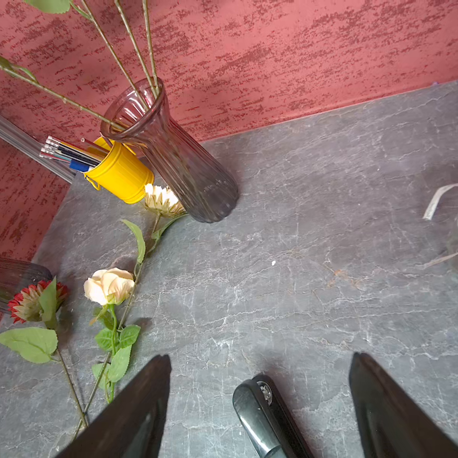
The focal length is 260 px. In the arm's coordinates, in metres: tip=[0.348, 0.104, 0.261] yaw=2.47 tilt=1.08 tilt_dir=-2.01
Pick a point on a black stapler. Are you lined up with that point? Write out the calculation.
Black stapler: pixel (267, 416)
Spot straight below the gripper: (345, 391)
Offset right in the image ~ -0.071 m
Offset up in the image ~ -0.022 m
Image right, in the arm's axes = (cos(yaw), sin(yaw)) = (cos(2.47), sin(2.47)) = (-0.783, 0.622)
Image up, in the arm's axes = (-sin(yaw), cos(yaw)) = (-0.622, -0.783)
Move = offset right * image right + offset up * image up = -0.071 * (-0.783, 0.622) + (-0.022) * (-0.622, -0.783) = (0.069, -0.027) m
New position = tip + move = (0.348, 0.104) + (0.069, -0.027) = (0.417, 0.077) m
Distance to move = sqrt(0.069**2 + (-0.027)**2) = 0.074 m
Lined up (within 0.02 m)? 0.074 >= 0.02, so no
